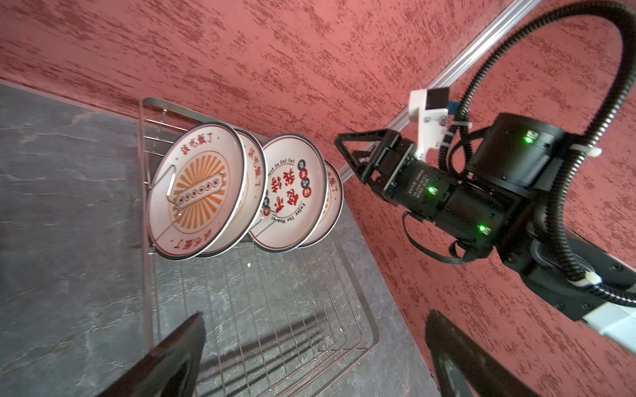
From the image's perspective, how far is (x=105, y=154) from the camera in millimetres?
344

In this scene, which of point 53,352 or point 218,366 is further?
point 218,366

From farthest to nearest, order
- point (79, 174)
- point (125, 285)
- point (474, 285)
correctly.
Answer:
point (474, 285) → point (79, 174) → point (125, 285)

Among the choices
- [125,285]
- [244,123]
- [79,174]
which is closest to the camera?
[125,285]

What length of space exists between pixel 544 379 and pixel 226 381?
68.9cm

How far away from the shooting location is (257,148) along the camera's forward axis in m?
0.309

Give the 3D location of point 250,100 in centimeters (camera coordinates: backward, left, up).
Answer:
(-49.7, 14.4, 20.1)

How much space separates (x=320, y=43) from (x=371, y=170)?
33.1cm

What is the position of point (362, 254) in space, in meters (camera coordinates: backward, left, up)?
(-0.685, -0.144, -0.167)

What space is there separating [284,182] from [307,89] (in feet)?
0.812

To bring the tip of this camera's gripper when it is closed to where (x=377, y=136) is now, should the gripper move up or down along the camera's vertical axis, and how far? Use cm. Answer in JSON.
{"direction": "up", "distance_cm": 11.7}

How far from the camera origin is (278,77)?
0.476 metres

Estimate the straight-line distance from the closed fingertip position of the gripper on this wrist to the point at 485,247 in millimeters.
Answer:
205

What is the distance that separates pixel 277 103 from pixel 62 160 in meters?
0.378

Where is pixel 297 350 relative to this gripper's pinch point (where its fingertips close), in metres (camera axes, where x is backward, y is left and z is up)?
(-0.280, 0.030, -0.191)

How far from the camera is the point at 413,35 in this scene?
52.7 centimetres

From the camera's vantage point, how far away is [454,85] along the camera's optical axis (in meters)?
0.676

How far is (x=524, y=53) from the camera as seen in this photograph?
1.897 ft

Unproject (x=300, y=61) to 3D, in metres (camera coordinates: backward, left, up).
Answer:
(-0.467, 0.031, 0.265)

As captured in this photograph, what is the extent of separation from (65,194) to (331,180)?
15.19 inches

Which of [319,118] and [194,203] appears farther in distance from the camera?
[319,118]

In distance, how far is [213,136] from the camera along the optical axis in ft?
1.046

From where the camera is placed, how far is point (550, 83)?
0.542 metres

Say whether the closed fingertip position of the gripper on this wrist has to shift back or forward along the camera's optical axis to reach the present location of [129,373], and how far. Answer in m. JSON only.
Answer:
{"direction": "back", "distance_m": 0.030}

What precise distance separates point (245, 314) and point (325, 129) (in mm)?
502

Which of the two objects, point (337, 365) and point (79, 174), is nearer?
point (79, 174)

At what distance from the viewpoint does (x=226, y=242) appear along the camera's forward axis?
28.7cm
